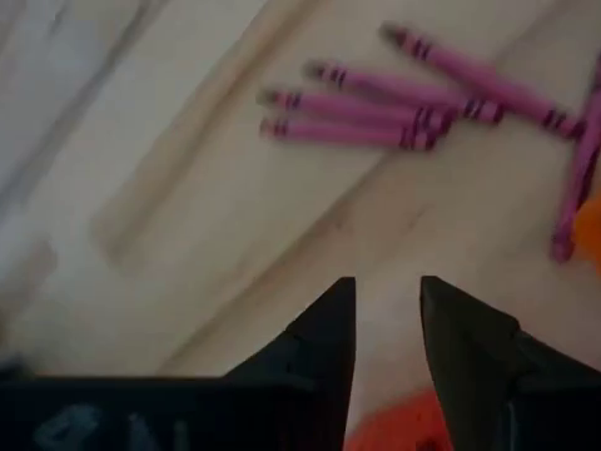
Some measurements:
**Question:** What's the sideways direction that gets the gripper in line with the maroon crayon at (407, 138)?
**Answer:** right

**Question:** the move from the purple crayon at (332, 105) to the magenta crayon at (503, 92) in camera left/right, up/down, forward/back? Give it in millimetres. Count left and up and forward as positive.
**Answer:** [-71, 0, -19]

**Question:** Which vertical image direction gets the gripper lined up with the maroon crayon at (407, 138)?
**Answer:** up

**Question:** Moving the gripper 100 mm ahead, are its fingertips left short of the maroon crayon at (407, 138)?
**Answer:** No

